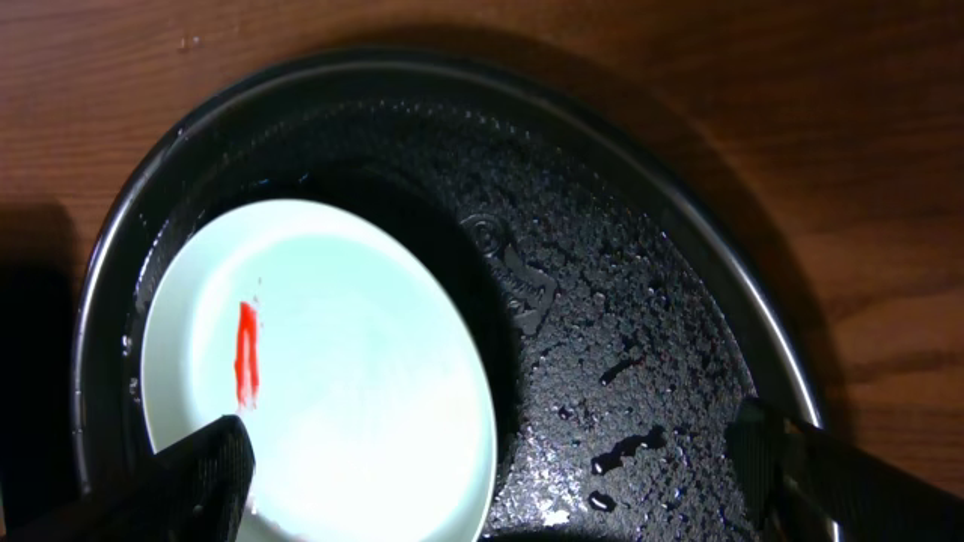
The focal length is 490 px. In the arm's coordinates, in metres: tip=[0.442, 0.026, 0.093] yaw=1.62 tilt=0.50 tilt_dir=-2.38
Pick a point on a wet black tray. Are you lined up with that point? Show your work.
Wet black tray: at (627, 331)
Where the gripper would land: (564, 345)
Gap right in the image ≈ 0.023 m
Gap up in the image ≈ 0.007 m
Image right, in the arm's axes = (cos(yaw), sin(yaw)) = (cos(1.62), sin(1.62)) = (-0.049, 0.999)
Image up, in the arm's axes = (-sin(yaw), cos(yaw)) = (-0.999, -0.049)
Move = gap right × image right + gap up × image up = 0.023 × (-0.049, 0.999) + 0.007 × (-0.999, -0.049) = (-0.008, 0.023) m
Goal = tip + move = (0.442, 0.026) + (-0.008, 0.023) = (0.434, 0.049) m
Length of the move = √((-0.008)² + 0.023²) = 0.024 m
Lined up (within 0.02 m)? 0.024 ≥ 0.02, so no
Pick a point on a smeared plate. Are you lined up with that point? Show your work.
Smeared plate: at (366, 414)
Where the gripper would land: (564, 345)
Gap right in the image ≈ -0.088 m
Gap up in the image ≈ -0.038 m
Image right, in the arm's axes = (cos(yaw), sin(yaw)) = (cos(1.62), sin(1.62)) = (-0.049, 0.999)
Image up, in the arm's axes = (-sin(yaw), cos(yaw)) = (-0.999, -0.049)
Move = gap right × image right + gap up × image up = -0.088 × (-0.049, 0.999) + (-0.038) × (-0.999, -0.049) = (0.042, -0.086) m
Goal = tip + move = (0.442, 0.026) + (0.042, -0.086) = (0.484, -0.060) m
Length of the move = √(0.042² + (-0.086)²) = 0.096 m
Lined up (within 0.02 m)? 0.096 ≥ 0.02, so no
